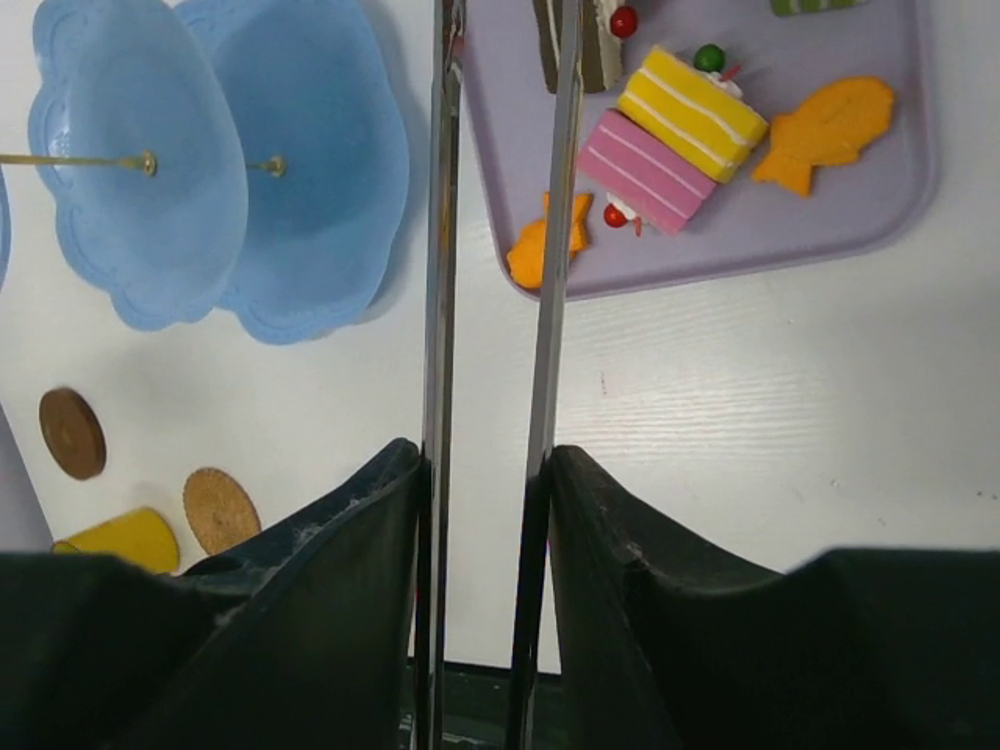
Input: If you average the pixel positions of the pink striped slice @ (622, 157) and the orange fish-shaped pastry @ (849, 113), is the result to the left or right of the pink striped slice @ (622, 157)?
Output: Right
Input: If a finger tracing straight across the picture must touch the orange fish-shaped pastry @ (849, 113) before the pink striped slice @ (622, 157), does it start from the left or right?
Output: Right
